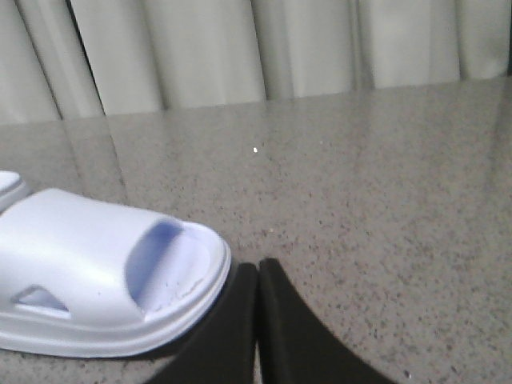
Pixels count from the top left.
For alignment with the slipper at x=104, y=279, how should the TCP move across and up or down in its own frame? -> left: 7.6 centimeters, then down: 4.2 centimeters
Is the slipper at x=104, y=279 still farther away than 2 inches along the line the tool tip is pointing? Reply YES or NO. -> YES
